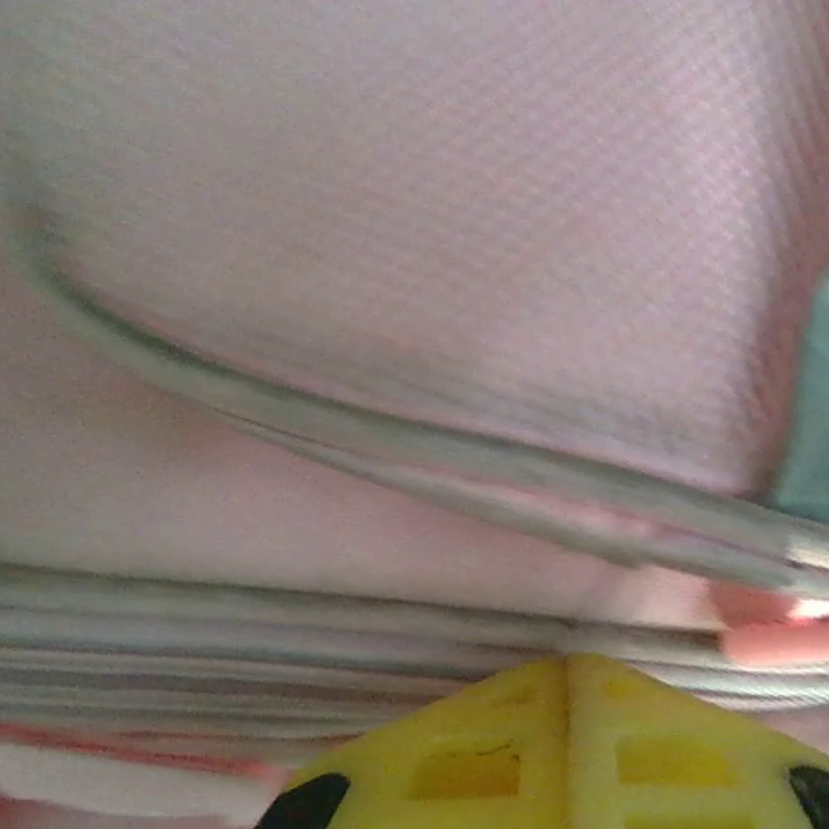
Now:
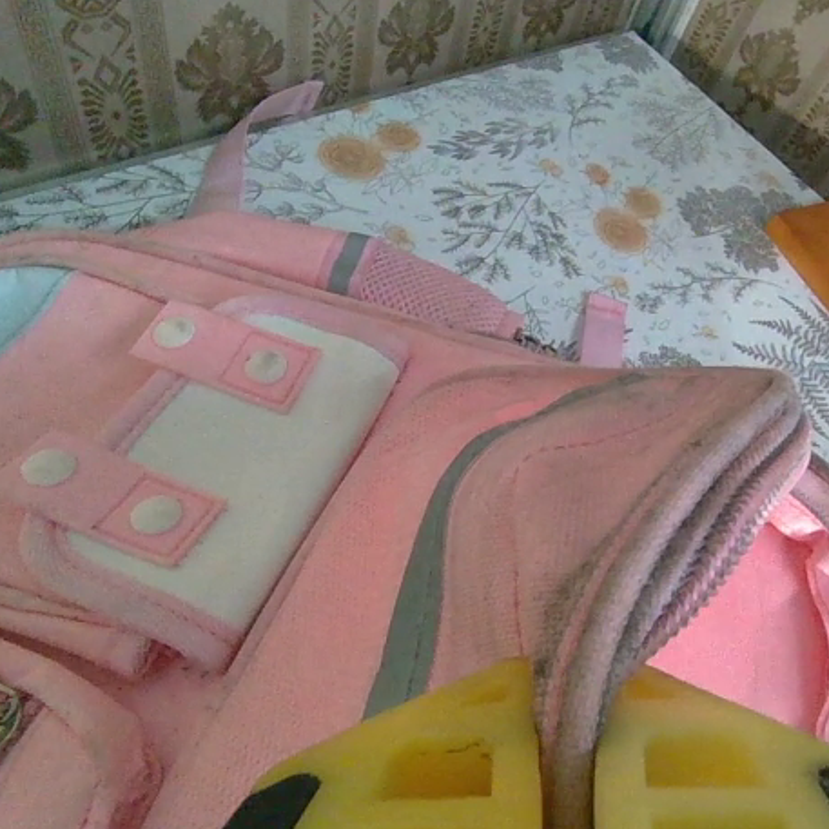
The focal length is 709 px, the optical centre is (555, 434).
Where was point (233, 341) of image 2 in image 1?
out of view
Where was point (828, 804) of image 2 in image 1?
on the gripper
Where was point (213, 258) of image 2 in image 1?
out of view
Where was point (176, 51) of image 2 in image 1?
out of view
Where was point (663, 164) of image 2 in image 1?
out of view
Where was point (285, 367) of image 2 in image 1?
out of view
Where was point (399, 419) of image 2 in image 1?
out of view
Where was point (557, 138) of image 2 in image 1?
out of view
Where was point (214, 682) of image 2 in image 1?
out of view
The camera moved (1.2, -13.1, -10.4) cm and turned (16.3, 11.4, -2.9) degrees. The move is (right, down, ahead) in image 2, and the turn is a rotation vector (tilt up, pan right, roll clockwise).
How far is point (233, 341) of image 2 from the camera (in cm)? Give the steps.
Match in image 1: out of view, so can't triangulate
Estimated depth ~ 23.9 cm
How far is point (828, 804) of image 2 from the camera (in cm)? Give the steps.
Match in image 1: it moves with the camera, so can't triangulate
Estimated depth ~ 5.9 cm
